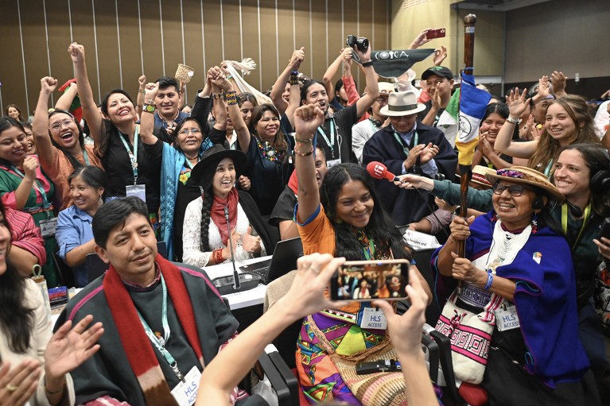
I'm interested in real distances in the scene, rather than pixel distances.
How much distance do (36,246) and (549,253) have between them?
2.79 metres

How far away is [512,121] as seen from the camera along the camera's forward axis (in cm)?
362

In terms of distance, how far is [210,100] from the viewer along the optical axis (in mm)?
4129

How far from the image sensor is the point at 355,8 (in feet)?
36.1

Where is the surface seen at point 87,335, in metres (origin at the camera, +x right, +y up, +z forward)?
(-0.71, -0.43, 1.50)

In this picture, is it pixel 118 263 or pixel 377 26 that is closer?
pixel 118 263

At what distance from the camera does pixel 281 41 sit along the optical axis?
10492mm

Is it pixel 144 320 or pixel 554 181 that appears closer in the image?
pixel 144 320

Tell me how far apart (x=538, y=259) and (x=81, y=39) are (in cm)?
925

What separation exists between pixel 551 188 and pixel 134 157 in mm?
2821

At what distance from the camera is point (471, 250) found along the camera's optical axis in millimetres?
2400

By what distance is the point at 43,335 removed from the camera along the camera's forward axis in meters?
1.69

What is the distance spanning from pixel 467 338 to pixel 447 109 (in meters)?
2.86

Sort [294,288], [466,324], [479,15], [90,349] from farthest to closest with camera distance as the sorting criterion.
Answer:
[479,15], [466,324], [90,349], [294,288]

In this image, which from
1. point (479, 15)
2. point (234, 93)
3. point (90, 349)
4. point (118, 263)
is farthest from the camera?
point (479, 15)

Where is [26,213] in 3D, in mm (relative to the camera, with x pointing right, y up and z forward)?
(-1760, -65, 2902)

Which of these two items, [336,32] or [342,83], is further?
[336,32]

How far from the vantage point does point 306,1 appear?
10.5m

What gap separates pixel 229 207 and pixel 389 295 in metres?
2.15

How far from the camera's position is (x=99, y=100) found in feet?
30.3

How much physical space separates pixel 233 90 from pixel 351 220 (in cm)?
207

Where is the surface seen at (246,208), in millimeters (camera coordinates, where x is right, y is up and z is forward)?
(-408, -39, 3229)

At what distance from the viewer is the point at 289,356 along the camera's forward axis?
2.72 metres
